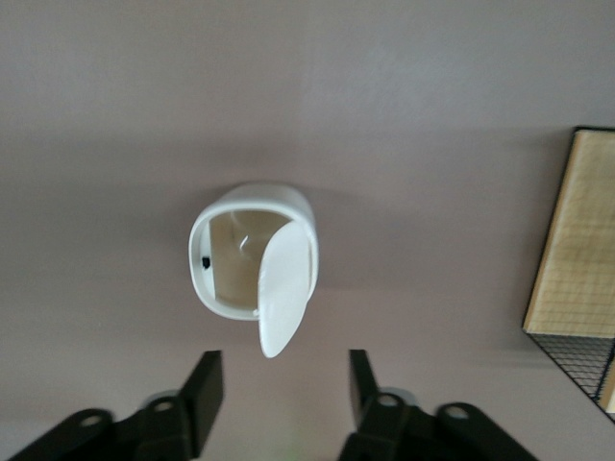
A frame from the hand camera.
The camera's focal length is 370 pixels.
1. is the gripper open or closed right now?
it's open
2. Roughly how far is the trash can at (253,253) from the spot at pixel (586,92) in the actual scene? (Unit: centimetres)
46cm
3. Give me the range from the camera to the trash can at (253,253). (Unit: centimetres)
49cm
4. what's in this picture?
a small white bin-like container with its lid swung open sits on a plain grayish surface, with black gripper fingers at the bottom and part of a wood and black wire mesh item on the right.
